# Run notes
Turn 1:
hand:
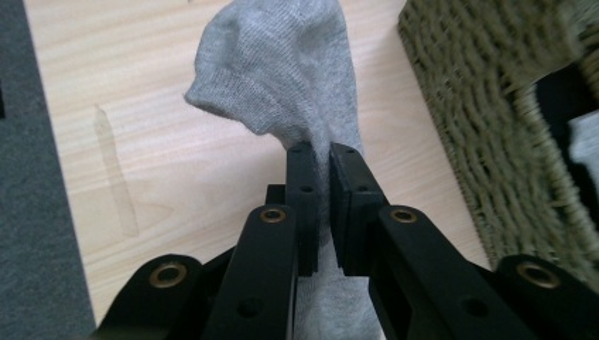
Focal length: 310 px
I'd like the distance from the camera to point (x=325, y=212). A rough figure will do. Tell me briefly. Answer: The image puts point (x=325, y=212) at a depth of 113 millimeters.
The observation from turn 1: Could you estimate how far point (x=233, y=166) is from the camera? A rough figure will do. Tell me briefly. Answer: The camera's distance to point (x=233, y=166) comes out to 197 millimeters.
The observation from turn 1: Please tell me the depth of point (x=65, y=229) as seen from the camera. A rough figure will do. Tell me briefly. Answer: Point (x=65, y=229) has a depth from the camera of 789 millimeters.
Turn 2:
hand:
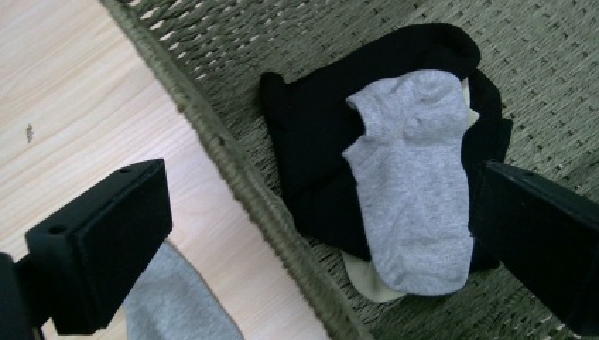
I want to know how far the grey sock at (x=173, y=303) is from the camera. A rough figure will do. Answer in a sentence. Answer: The grey sock at (x=173, y=303) appears at a camera distance of 215 millimeters.
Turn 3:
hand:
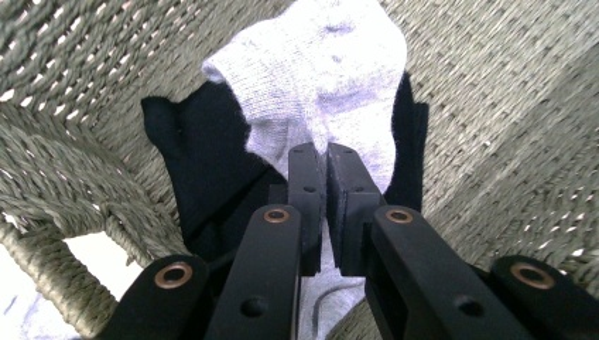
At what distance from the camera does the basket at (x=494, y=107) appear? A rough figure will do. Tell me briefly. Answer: The basket at (x=494, y=107) is at a depth of 201 millimeters.
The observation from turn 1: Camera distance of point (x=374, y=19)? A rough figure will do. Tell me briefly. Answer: The depth of point (x=374, y=19) is 221 millimeters.
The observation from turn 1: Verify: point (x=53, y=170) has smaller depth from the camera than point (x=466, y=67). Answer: no
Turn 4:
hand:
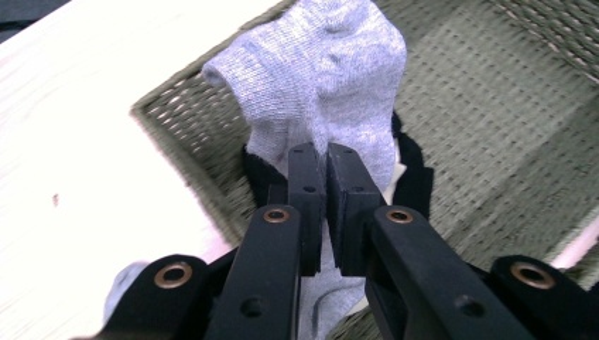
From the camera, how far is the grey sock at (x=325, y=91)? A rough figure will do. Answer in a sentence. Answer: The distance from the camera to the grey sock at (x=325, y=91) is 113 millimeters.
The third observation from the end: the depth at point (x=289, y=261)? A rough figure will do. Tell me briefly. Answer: In camera coordinates, point (x=289, y=261) has a depth of 112 millimeters.
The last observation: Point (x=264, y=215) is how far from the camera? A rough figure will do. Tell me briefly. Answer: The camera's distance to point (x=264, y=215) comes out to 76 millimeters.
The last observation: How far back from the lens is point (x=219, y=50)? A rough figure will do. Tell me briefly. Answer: Point (x=219, y=50) has a depth from the camera of 217 millimeters.
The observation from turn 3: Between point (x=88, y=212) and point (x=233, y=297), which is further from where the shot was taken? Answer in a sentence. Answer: Of point (x=233, y=297) and point (x=88, y=212), the more distant from the viewpoint is point (x=88, y=212).
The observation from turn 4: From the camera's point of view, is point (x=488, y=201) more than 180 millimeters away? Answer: yes
